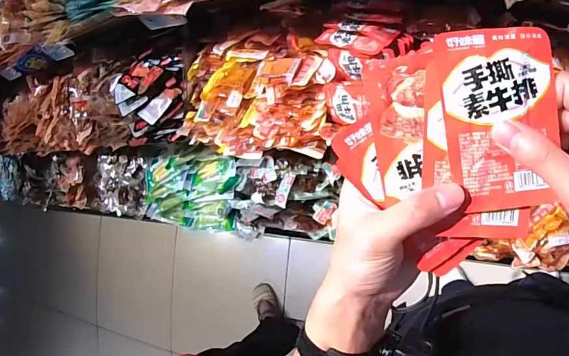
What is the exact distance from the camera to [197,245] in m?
1.762

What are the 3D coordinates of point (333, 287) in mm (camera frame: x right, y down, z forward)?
(33, 75, 268)

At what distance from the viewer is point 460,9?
1.704 feet

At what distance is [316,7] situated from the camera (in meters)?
0.614

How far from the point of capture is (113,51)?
0.855 meters

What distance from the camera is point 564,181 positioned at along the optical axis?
0.173 m

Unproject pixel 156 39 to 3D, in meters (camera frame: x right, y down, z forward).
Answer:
(-0.281, -0.284, 0.763)

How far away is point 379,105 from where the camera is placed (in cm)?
23.3

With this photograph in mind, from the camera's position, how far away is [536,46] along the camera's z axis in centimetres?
18.5

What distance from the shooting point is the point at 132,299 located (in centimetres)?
190.1

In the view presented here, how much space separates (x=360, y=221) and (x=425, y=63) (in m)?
0.103

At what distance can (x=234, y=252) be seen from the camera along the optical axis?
1.694 metres

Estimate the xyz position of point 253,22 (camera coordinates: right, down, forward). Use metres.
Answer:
(-0.073, -0.276, 0.684)
